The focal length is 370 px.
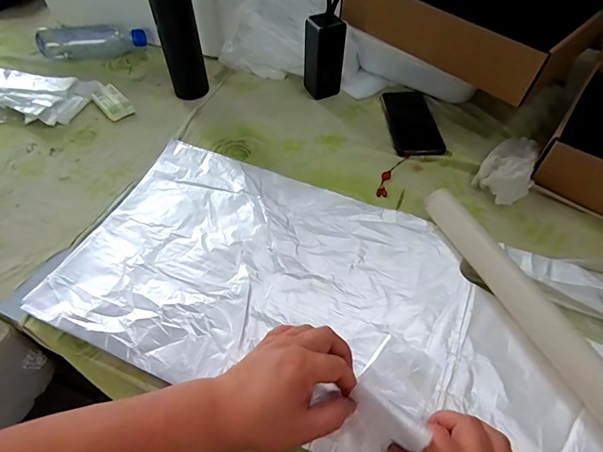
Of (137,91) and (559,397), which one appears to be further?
(137,91)

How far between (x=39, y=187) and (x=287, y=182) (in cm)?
36.9

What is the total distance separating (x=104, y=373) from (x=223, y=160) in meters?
0.32

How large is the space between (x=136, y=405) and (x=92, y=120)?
1.820 feet

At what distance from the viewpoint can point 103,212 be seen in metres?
0.53

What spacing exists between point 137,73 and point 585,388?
876 millimetres

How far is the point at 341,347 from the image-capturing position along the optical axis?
14.33 inches

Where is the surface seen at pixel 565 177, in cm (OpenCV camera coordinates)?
(39.6, -7.3, 56.1)

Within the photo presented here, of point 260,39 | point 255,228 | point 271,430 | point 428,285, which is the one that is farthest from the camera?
point 260,39

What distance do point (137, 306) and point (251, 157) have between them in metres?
0.29

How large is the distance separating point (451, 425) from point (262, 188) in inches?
14.08

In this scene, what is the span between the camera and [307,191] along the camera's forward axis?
1.752ft

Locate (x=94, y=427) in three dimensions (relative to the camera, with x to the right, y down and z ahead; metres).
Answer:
(-0.150, 0.146, 0.270)

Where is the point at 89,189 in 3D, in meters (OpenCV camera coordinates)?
(-0.316, -0.054, 0.557)

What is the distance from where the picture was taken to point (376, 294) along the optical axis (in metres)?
0.43

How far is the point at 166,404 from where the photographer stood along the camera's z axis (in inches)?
11.50

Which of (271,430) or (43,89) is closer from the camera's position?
(271,430)

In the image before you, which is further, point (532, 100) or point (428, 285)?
point (532, 100)

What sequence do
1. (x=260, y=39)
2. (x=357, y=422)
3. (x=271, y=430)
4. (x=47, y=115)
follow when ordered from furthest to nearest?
(x=260, y=39) → (x=47, y=115) → (x=357, y=422) → (x=271, y=430)

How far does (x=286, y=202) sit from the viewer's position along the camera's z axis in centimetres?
51.5

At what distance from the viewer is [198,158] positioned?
572 mm

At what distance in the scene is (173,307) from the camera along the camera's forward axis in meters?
0.42

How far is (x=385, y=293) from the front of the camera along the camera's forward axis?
43.5cm
